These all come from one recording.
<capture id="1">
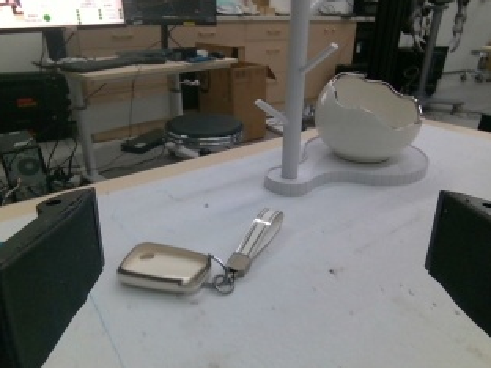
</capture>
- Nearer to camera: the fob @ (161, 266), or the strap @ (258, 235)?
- the fob
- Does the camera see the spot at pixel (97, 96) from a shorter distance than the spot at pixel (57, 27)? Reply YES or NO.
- NO
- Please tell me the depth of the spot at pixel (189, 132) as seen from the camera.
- 124 cm
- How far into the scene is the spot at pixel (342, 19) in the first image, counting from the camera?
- 316 cm
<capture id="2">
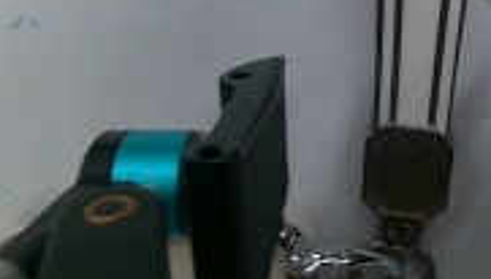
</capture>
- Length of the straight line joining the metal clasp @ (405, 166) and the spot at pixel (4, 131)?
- 9 cm
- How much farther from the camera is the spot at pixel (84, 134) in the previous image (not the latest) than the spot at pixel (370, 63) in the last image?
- 153 cm
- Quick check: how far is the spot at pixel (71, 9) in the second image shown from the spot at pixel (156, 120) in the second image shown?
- 3 cm
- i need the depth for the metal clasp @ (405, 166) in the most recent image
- 11 cm
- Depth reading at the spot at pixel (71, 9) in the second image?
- 13 cm
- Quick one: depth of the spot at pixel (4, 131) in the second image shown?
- 14 cm
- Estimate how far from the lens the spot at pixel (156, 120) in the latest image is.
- 13 cm
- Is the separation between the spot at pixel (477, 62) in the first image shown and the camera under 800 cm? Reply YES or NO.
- YES
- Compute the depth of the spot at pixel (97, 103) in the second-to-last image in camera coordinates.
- 178 cm
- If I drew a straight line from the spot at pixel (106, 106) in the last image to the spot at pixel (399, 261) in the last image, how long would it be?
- 7 cm
